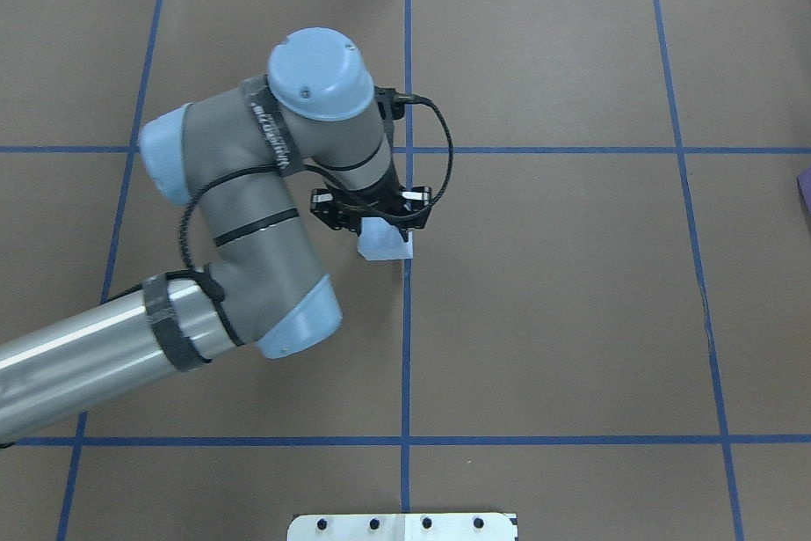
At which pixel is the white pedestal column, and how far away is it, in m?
(300, 526), 0.710 m
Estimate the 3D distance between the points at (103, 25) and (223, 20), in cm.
18.9
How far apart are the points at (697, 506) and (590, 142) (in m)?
0.494
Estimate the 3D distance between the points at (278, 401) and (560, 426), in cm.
35.4
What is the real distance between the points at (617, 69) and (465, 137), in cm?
26.8
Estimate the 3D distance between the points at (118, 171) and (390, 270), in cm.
42.3
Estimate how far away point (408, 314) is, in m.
0.817
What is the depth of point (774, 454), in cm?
76.0
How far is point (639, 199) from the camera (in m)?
0.878
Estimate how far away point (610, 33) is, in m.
0.978
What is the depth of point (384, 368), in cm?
79.0
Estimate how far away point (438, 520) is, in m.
0.714
